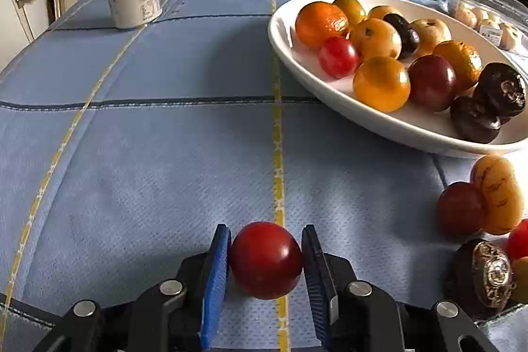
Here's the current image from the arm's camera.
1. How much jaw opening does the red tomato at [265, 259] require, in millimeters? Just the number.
29
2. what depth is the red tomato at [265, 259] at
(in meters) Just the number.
0.106
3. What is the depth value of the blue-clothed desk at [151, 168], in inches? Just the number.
6.7
